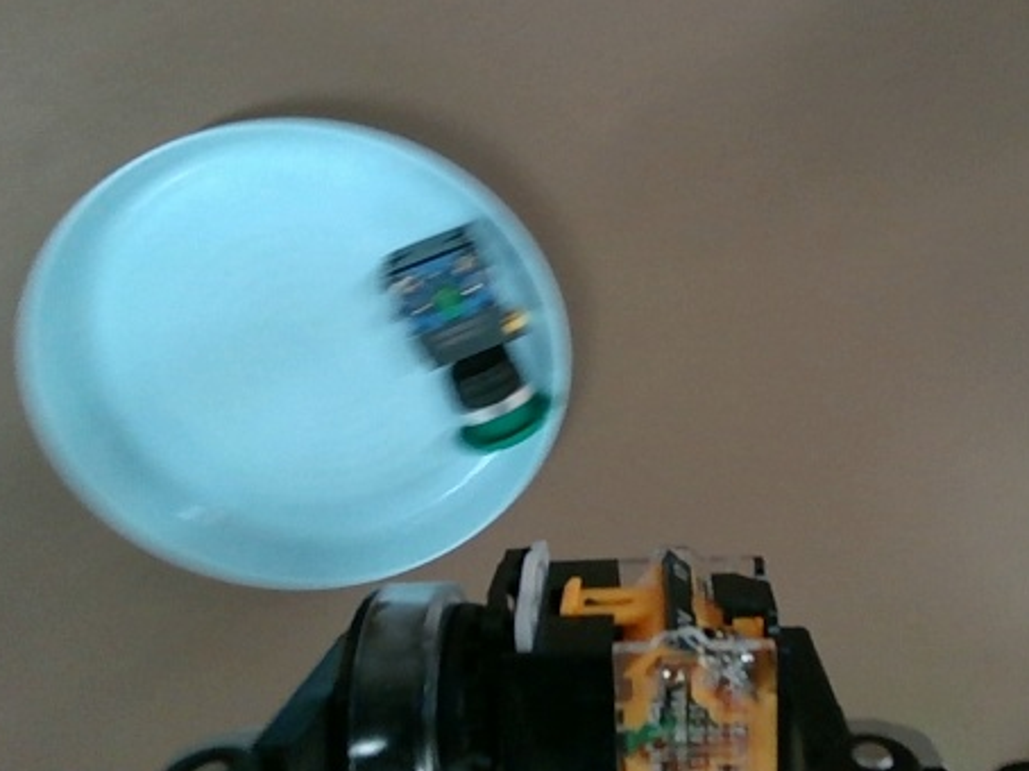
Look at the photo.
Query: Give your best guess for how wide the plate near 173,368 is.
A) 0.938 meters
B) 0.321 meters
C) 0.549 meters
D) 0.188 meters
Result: D
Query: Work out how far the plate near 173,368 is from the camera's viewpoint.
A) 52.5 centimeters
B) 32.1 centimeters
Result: B
